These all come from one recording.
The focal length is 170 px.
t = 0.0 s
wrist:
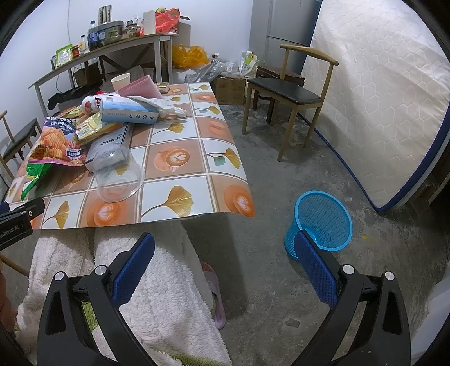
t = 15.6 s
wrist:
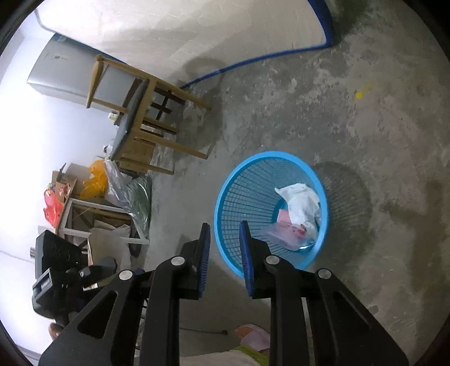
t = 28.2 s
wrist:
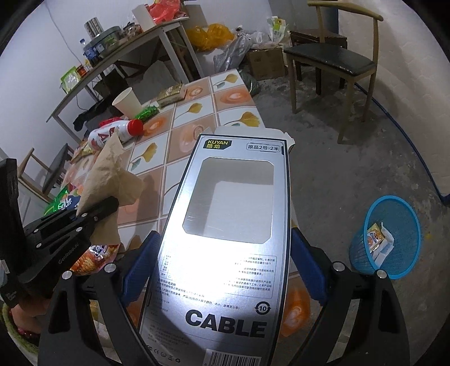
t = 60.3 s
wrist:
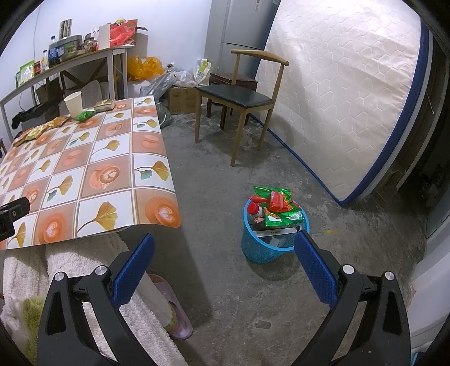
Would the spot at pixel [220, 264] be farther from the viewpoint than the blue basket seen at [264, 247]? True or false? true
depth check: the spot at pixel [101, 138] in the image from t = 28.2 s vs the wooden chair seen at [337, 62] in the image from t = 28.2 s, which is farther The wooden chair seen at [337, 62] in the image from t = 28.2 s is the farther one.
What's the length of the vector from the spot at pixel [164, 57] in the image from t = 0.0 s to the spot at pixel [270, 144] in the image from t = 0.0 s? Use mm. The distance is about 1327 mm.
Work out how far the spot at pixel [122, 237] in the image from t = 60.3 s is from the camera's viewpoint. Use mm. About 663 mm.
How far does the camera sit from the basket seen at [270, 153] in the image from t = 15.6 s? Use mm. It's about 325 mm away.
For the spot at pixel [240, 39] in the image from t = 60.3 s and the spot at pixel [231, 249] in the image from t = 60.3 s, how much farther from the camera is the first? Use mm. Close to 624 mm.
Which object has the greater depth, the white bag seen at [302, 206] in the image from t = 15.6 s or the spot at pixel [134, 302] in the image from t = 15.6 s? The white bag seen at [302, 206] in the image from t = 15.6 s, by depth.
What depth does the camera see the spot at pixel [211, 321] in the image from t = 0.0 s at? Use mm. I'd say 187 mm.
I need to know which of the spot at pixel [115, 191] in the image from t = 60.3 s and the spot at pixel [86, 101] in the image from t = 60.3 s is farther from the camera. The spot at pixel [86, 101] in the image from t = 60.3 s is further away.
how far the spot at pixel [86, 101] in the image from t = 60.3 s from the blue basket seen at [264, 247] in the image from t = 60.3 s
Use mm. Around 1761 mm.
